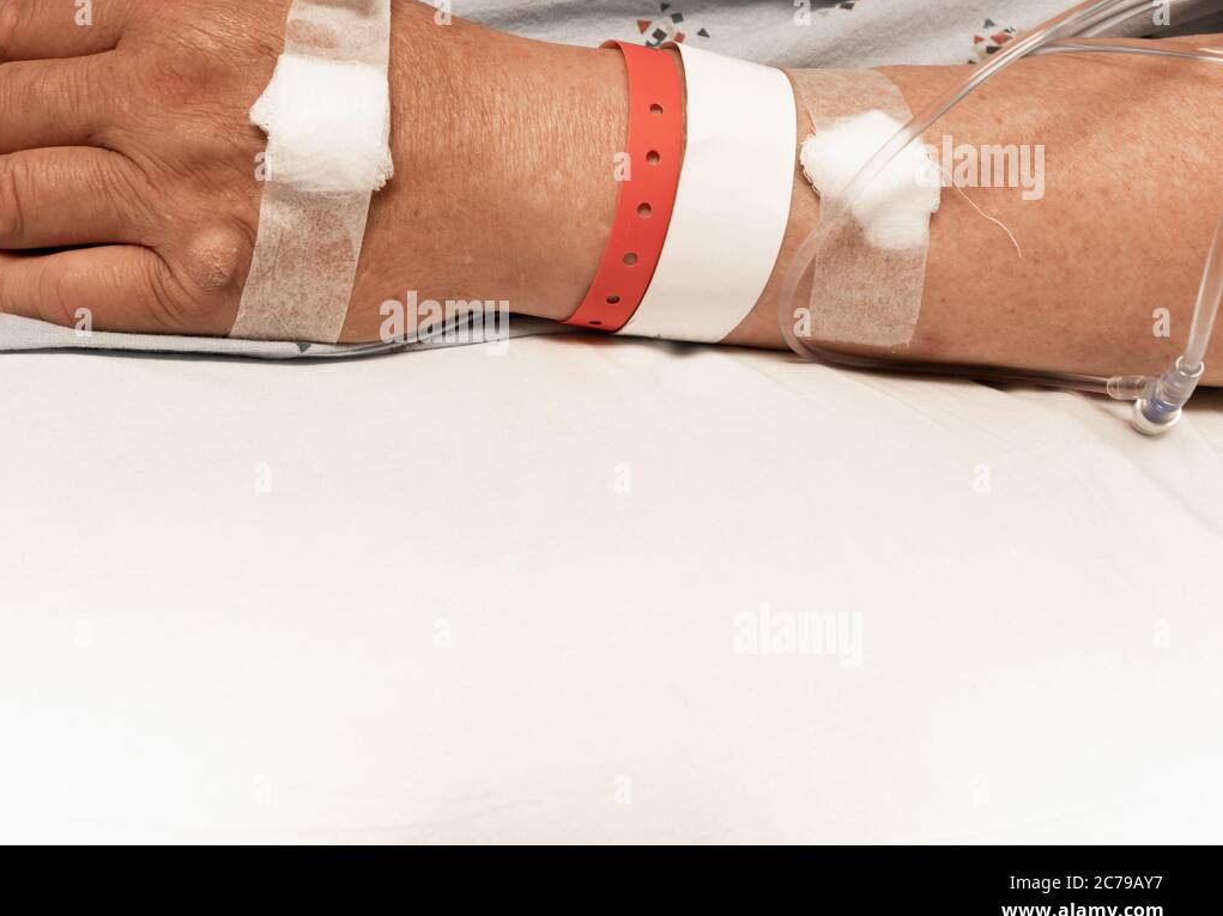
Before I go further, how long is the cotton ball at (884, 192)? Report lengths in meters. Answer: Estimated 0.039 m.
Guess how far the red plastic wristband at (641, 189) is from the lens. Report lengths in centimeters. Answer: It's about 39.3 cm away.
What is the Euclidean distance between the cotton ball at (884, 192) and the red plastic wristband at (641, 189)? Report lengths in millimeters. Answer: Around 63 mm, point to point.
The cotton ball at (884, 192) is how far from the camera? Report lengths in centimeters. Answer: Maybe 38.8 cm.
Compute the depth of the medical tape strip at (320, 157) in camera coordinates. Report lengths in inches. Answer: Somewhere near 14.8 in.
